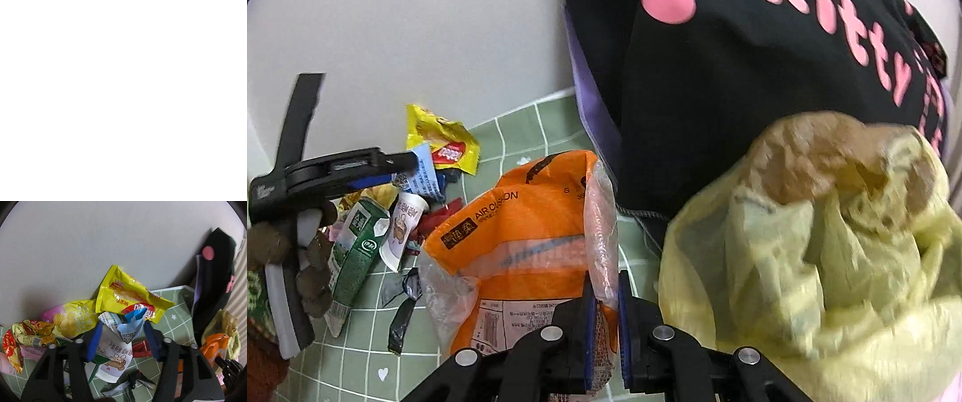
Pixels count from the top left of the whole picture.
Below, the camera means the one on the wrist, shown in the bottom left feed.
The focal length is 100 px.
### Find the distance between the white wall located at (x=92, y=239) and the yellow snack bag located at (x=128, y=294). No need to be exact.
90 millimeters

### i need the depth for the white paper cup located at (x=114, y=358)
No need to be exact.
121 millimeters

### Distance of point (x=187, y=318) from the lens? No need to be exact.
194 millimeters

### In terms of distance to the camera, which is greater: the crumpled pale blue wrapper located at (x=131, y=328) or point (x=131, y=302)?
Point (x=131, y=302)

